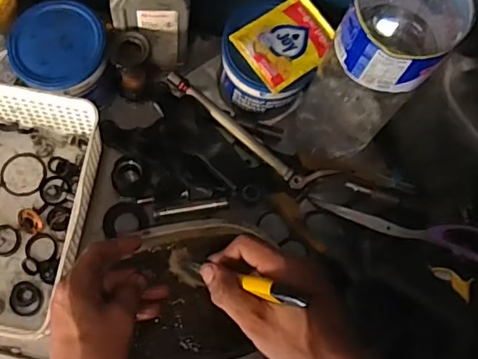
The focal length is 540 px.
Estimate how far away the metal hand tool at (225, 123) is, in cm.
61.9
